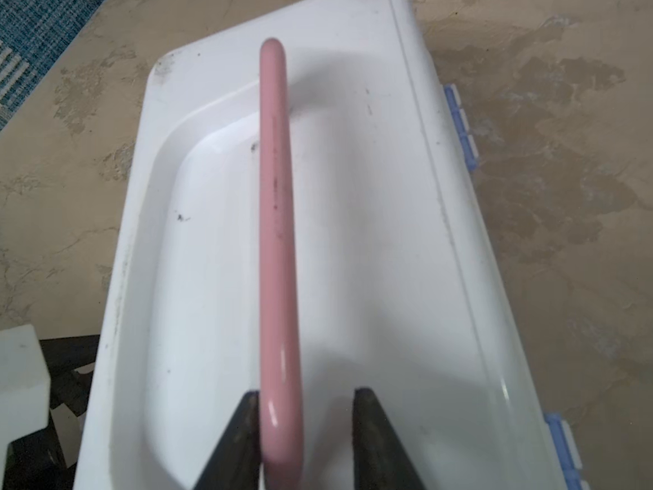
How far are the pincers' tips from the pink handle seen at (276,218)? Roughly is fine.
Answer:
5 cm
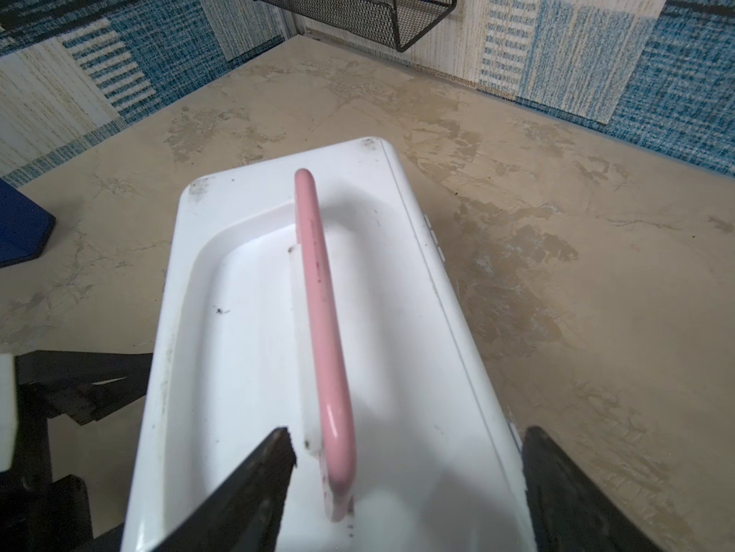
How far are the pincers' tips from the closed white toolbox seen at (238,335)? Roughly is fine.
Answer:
10 cm
